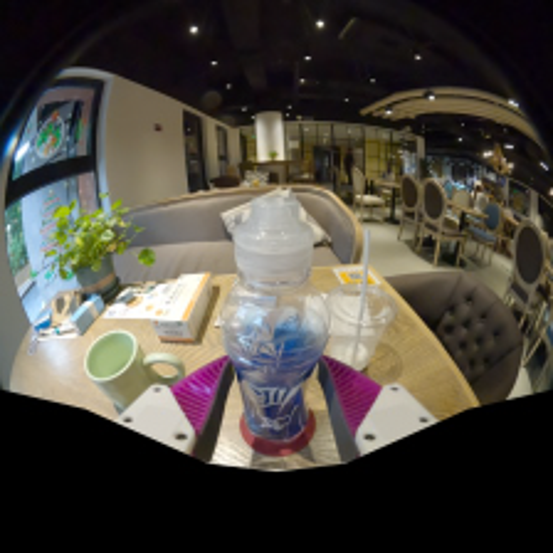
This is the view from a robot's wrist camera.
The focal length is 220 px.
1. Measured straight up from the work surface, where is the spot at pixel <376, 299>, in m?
It's 0.107 m up.
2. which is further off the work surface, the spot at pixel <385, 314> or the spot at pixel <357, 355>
It's the spot at pixel <385, 314>.
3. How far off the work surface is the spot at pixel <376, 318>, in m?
Its height is 0.100 m.
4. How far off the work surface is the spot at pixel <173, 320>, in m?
Its height is 0.049 m.
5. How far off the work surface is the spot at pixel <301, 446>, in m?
Its height is 0.000 m.
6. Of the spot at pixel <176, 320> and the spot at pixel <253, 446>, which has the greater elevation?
It's the spot at pixel <176, 320>.
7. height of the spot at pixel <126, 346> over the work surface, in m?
Its height is 0.051 m.
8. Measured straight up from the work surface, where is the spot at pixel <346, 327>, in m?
It's 0.088 m up.
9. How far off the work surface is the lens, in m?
It's 0.257 m up.
